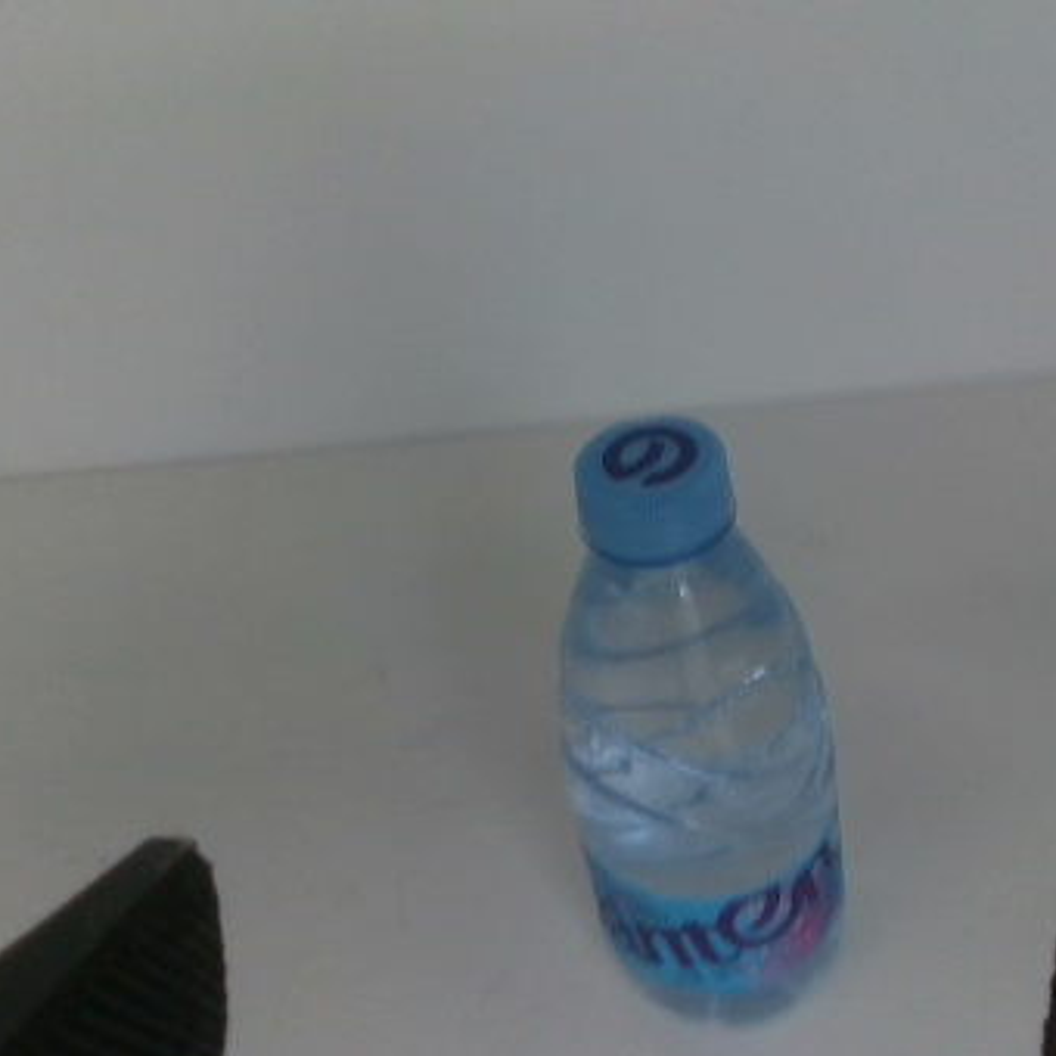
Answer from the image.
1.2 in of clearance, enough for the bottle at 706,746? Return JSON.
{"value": false}

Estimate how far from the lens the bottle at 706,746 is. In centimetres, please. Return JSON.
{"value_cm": 29.2}

